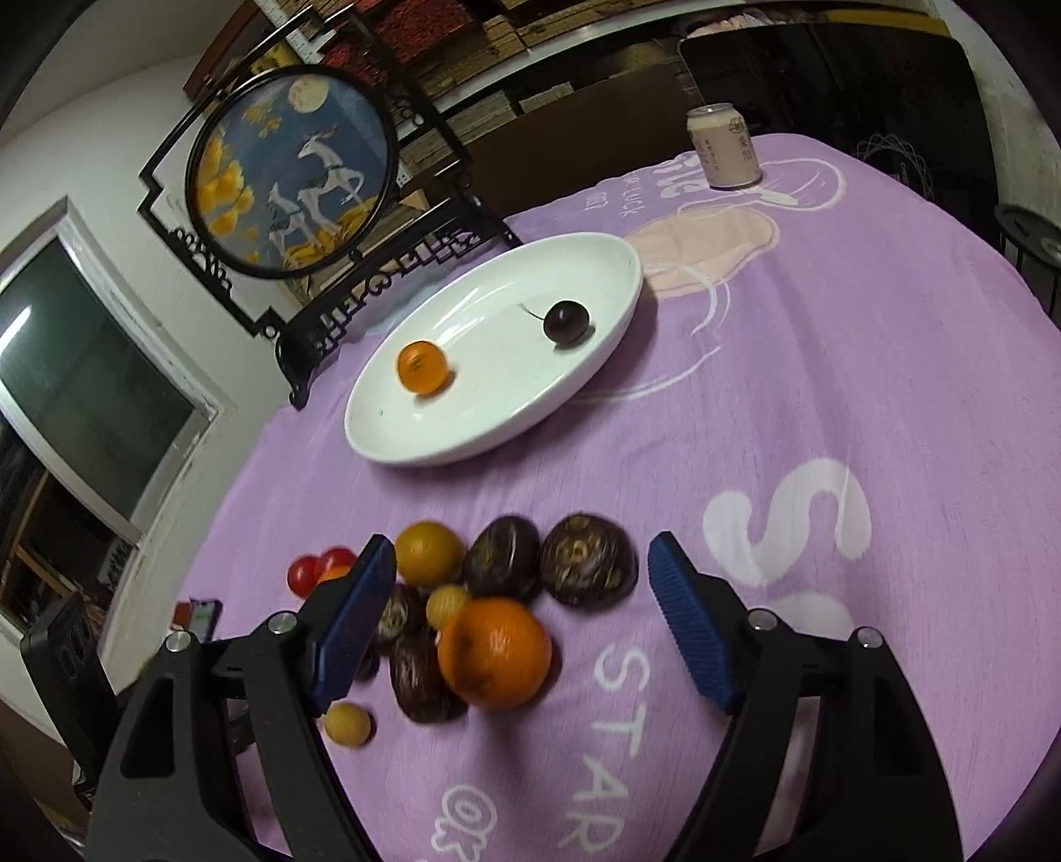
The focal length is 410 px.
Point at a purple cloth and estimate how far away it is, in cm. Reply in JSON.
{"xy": [827, 396], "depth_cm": 14.9}
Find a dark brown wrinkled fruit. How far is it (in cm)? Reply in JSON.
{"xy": [587, 555], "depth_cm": 14.9}
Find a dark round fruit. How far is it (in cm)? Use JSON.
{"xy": [565, 324], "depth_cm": 25.4}
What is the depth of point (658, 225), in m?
0.340
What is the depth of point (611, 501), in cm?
18.4
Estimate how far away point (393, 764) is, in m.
0.137
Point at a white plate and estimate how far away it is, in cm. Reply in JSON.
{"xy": [510, 375], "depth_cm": 28.3}
